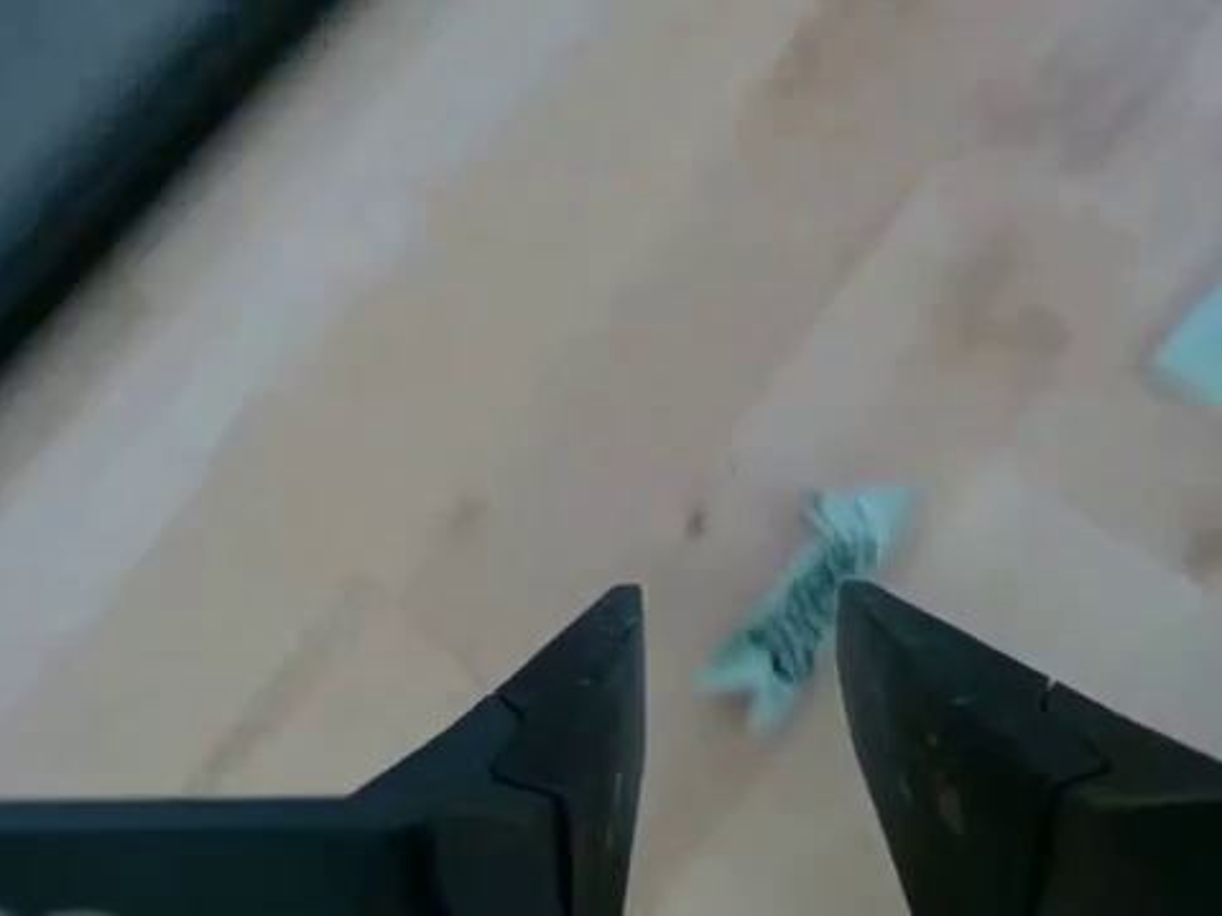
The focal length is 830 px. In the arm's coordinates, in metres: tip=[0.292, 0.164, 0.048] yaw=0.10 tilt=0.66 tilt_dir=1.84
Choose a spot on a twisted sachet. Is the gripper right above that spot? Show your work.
Twisted sachet: at (802, 598)
Going straight down, the gripper lands at: (747, 642)
Gap right in the image ≈ 0.011 m
Gap up in the image ≈ 0.009 m
Image right, in the arm's axes = (cos(yaw), sin(yaw)) = (cos(0.10), sin(0.10)) = (0.995, 0.100)
Image up, in the arm's axes = (-sin(yaw), cos(yaw)) = (-0.100, 0.995)
Move = gap right * image right + gap up * image up = 0.011 * (0.995, 0.100) + 0.009 * (-0.100, 0.995) = (0.010, 0.010) m
New position = tip + move = (0.292, 0.164) + (0.010, 0.010) = (0.302, 0.174) m
Length of the move = sqrt(0.010^2 + 0.010^2) = 0.014 m
Lined up (within 0.02 m)? 0.014 < 0.02, so yes
